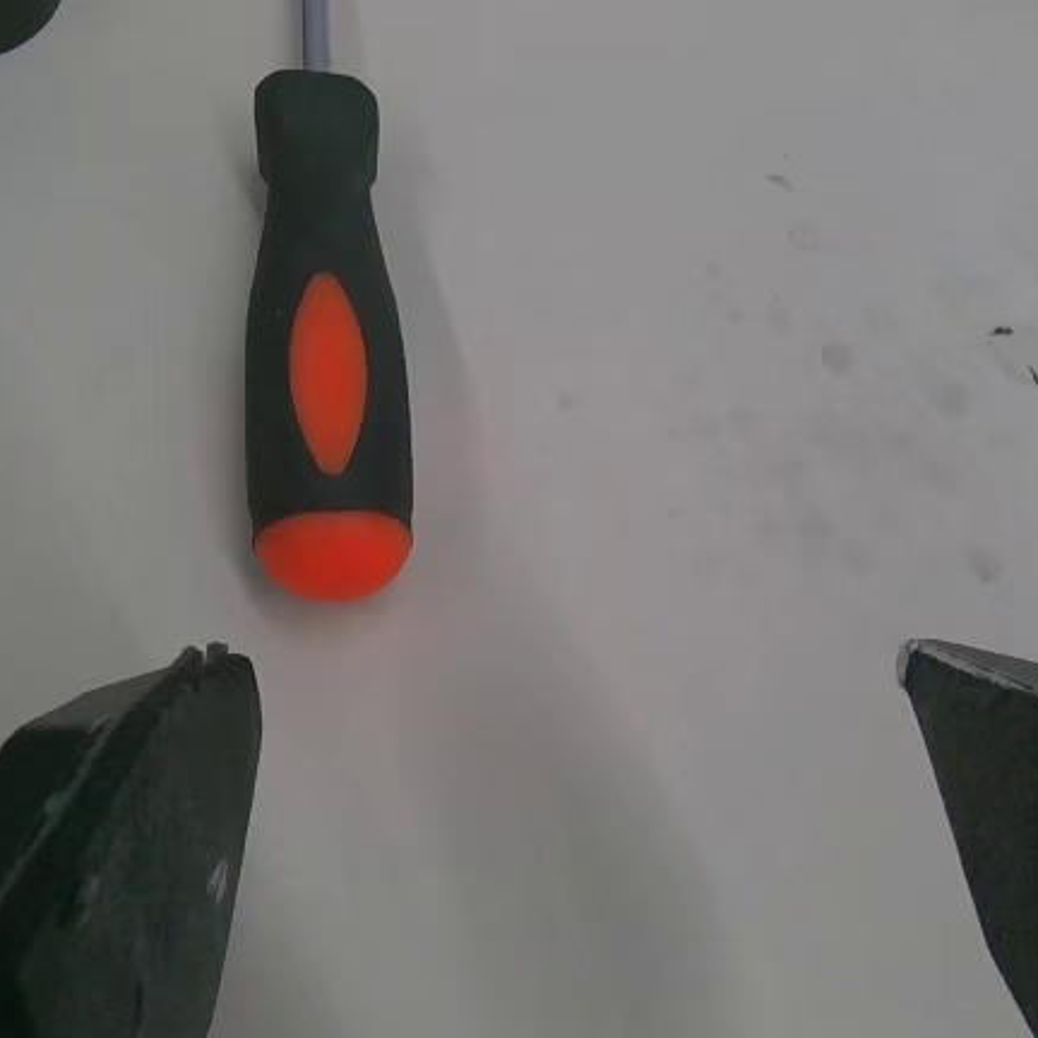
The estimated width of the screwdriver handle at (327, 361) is 2.2 centimeters.
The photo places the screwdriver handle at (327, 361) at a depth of 13.6 centimeters.
